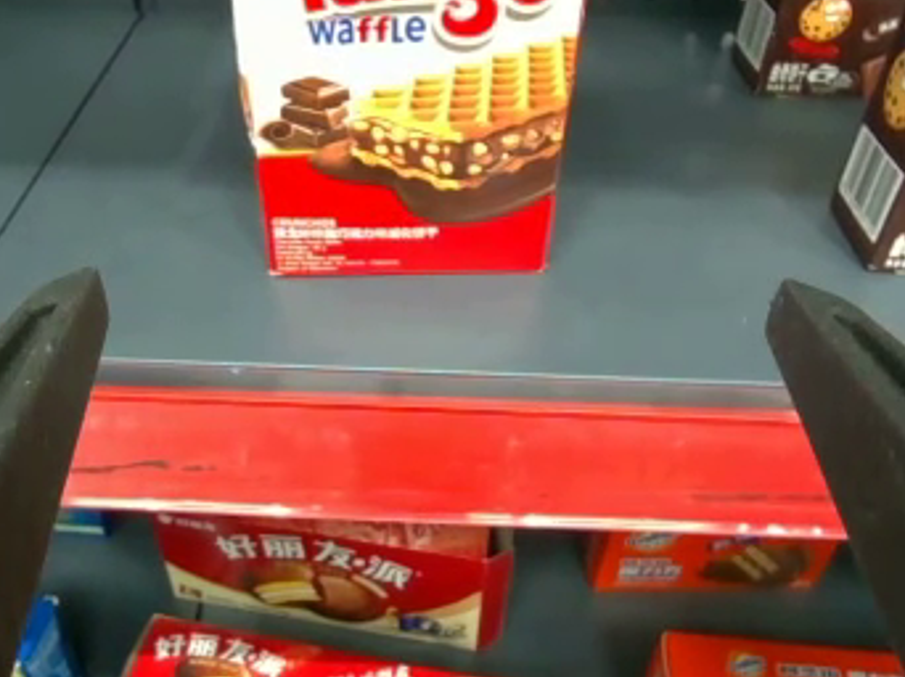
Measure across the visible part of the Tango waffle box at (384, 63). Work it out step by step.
Actual size: about 9.4 cm
Opposite edges: (239, 63), (575, 63)
Size in pixels = 575 - 239 = 336 px
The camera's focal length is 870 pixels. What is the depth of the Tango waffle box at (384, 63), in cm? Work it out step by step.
Distance from the camera = focal length * actual size / size in pixels = 870 * 9.4 / 336 = 24.3 cm
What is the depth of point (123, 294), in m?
0.280
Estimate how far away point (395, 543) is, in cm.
54.1
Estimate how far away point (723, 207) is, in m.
0.313
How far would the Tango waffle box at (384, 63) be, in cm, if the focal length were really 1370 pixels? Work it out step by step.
Distance from the camera = focal length * actual size / size in pixels = 1370 * 9.4 / 336 = 38.3 cm
